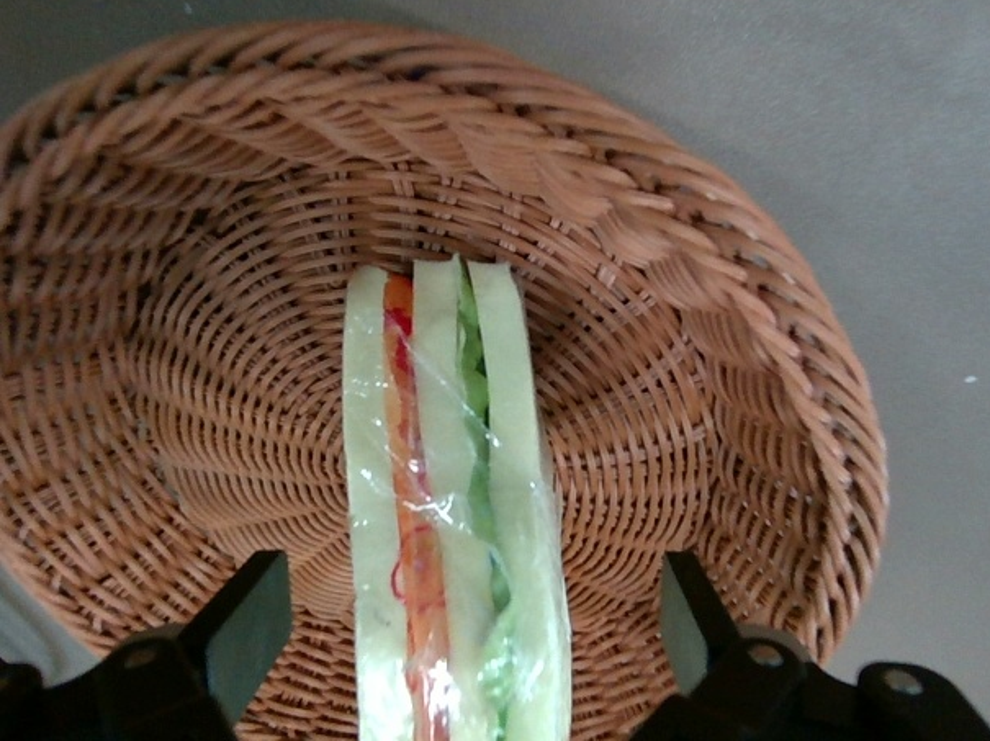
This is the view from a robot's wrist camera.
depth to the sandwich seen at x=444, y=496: 158 mm
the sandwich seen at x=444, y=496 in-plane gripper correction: 9 mm to the left, 18 mm up
